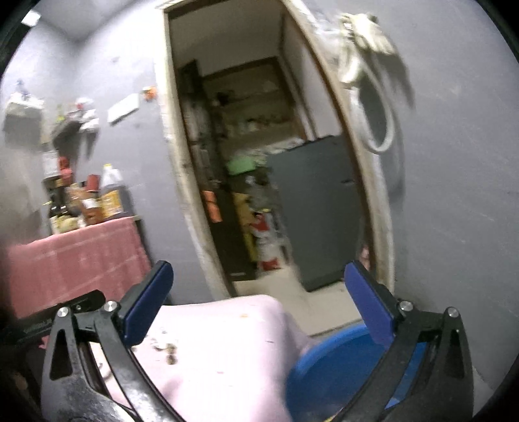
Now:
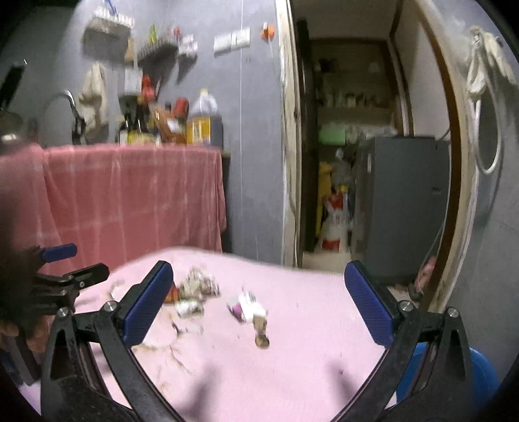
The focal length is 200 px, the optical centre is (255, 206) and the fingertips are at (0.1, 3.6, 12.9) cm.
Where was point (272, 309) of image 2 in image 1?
[184, 336]
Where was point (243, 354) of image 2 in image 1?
[161, 370]
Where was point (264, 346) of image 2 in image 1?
[174, 362]
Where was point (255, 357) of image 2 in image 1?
[167, 370]
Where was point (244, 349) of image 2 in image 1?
[161, 367]
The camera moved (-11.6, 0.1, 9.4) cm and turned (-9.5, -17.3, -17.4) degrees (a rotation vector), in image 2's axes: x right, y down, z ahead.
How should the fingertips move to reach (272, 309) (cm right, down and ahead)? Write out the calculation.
In image 1: (184, 336)
Lens distortion: too large to triangulate
Depth by eye ≈ 24.2 cm
Right of the camera ≈ 2.3 cm
Down from the camera ≈ 13.9 cm
Offset = (right, down, depth) - fingertips = (2.3, 13.9, 24.2) - (0.1, 3.6, 12.9) = (2.2, 10.3, 11.3) cm
Would closing now pinch that exact spot? no
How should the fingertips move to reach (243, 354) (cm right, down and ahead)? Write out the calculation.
In image 1: (161, 370)
Lens distortion: too large to triangulate
Depth by eye ≈ 16.5 cm
Right of the camera ≈ -1.2 cm
Down from the camera ≈ 15.4 cm
Offset = (right, down, depth) - fingertips = (-1.2, 15.4, 16.5) - (0.1, 3.6, 12.9) = (-1.3, 11.8, 3.6) cm
Would closing now pinch that exact spot? no
